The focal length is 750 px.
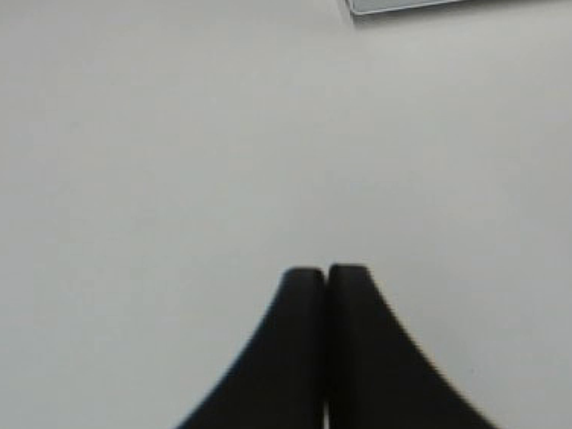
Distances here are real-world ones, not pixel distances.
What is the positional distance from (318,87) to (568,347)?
21.8 cm

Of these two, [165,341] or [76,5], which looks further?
[76,5]

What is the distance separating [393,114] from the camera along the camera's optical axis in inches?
18.09

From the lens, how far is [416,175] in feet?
1.409

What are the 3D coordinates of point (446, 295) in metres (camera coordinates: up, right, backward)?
(-0.041, 0.081, -0.384)

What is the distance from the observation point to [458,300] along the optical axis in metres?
0.381

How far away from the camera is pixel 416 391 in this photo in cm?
8.3

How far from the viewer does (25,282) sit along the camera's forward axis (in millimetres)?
416

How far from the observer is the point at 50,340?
39.4 centimetres

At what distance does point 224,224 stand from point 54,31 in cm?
22.5

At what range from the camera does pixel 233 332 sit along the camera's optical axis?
0.385m

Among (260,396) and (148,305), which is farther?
(148,305)

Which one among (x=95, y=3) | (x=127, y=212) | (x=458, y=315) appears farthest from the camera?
(x=95, y=3)

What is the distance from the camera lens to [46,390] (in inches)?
14.91

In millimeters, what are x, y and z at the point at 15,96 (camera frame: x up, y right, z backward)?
(79, -179, -504)

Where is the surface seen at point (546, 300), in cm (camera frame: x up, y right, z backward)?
(-4.2, 13.0, -37.7)

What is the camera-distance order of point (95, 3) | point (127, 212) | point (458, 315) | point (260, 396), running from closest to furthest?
point (260, 396) → point (458, 315) → point (127, 212) → point (95, 3)

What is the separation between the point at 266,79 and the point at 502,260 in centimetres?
19.5

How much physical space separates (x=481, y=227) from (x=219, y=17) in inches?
9.82

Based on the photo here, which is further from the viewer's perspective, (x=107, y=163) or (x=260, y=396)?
(x=107, y=163)

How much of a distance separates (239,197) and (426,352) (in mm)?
138

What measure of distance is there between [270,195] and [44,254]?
0.127 meters

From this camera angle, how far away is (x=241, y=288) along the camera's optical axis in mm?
399
